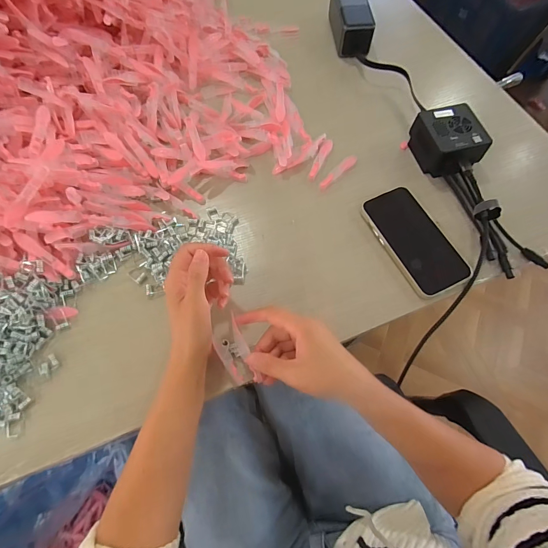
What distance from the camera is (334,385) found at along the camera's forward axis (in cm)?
29.6

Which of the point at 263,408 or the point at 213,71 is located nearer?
the point at 263,408

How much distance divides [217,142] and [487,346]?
110.6cm

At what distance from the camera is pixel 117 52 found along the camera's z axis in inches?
19.31

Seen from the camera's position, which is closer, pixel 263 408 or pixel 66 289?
pixel 66 289

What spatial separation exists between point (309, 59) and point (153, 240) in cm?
41.5

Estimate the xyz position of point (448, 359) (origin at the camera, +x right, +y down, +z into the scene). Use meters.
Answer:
(0.562, 0.275, 1.065)

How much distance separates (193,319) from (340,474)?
0.278 metres

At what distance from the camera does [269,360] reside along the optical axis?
31.0 cm

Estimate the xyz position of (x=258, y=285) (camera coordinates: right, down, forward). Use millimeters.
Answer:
(-18, 14, 395)

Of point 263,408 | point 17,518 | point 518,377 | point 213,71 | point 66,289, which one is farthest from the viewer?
point 518,377

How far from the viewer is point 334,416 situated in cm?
40.0

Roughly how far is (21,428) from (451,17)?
190.8 centimetres

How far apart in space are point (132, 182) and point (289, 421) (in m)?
0.367

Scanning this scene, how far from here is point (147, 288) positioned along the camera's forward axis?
38.8cm

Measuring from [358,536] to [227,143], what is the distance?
51.7 centimetres

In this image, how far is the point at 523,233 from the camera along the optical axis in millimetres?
521

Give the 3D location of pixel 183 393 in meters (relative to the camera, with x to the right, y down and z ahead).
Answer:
(-0.084, 0.112, 0.309)

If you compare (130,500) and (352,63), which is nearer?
(130,500)

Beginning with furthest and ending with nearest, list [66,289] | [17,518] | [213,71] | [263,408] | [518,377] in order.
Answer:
[518,377] → [17,518] → [213,71] → [263,408] → [66,289]

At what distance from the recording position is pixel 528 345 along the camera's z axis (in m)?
1.116

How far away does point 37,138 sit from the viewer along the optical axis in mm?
401

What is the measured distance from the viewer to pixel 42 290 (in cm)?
36.8
